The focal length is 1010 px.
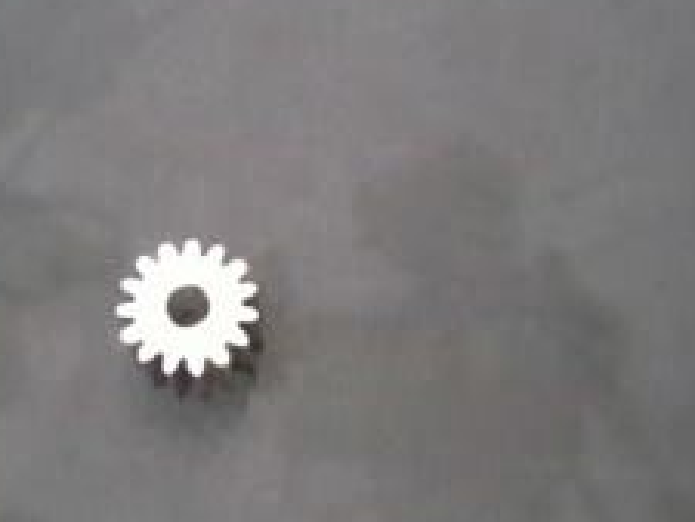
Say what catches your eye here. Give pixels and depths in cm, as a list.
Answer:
- larger gear [186, 304]: 35.7 cm

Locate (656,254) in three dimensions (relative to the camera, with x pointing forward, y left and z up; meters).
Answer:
(0.394, -0.116, 0.001)

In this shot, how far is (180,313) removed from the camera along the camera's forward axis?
35.8 centimetres

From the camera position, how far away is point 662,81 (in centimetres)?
42.3

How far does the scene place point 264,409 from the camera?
367mm

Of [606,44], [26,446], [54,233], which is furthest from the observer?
[606,44]

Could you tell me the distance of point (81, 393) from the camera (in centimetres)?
36.7

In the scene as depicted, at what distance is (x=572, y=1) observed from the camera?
0.437 metres

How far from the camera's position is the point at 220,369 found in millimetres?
345

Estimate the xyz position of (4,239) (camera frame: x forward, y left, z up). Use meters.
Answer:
(0.390, 0.136, 0.008)

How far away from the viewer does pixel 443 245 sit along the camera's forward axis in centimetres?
39.3

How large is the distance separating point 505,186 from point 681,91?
8.3cm

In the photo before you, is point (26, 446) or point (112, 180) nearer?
point (26, 446)

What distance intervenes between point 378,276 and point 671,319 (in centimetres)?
11.0

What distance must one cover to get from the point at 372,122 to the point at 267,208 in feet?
0.184

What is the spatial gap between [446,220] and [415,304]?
1.44 inches

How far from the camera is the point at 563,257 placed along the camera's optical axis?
15.47 inches

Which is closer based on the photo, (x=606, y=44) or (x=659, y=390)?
(x=659, y=390)
